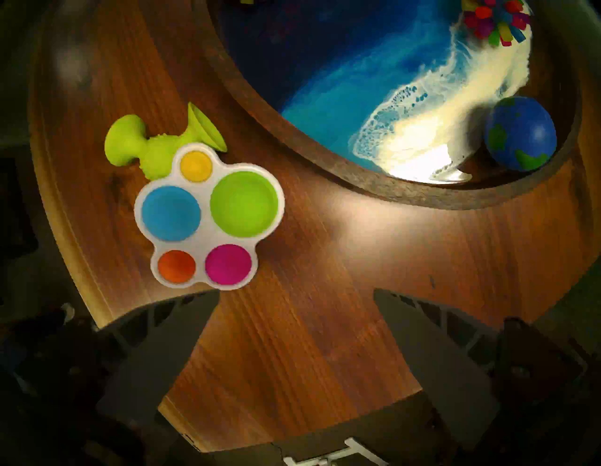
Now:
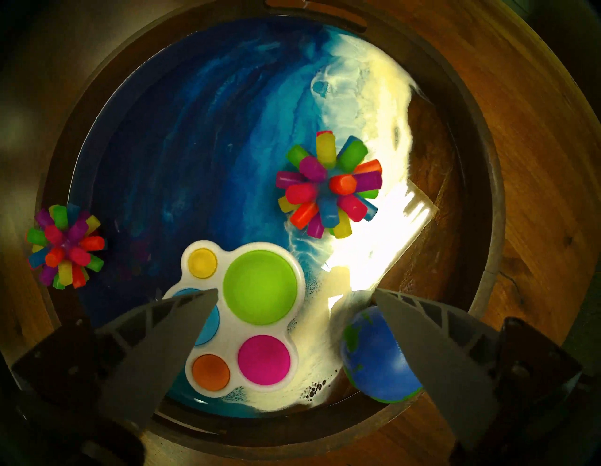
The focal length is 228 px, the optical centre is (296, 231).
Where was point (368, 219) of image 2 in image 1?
[519, 40]
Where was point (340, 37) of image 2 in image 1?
out of view
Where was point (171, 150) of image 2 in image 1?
out of view
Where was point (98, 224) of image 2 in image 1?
out of view
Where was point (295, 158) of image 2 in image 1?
out of view
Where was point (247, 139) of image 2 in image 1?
out of view
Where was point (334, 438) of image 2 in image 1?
[468, 195]
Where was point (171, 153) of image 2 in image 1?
out of view
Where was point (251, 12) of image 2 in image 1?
out of view
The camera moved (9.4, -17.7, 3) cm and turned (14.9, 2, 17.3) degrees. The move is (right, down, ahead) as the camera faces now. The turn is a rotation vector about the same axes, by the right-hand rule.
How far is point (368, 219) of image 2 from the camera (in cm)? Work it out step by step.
In image 1: (519, 40)
Lens distortion: too large to triangulate
Depth by eye ~ 15.4 cm
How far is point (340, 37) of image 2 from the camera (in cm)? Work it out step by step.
In image 1: out of view, so can't triangulate
Depth by eye ~ 20.9 cm
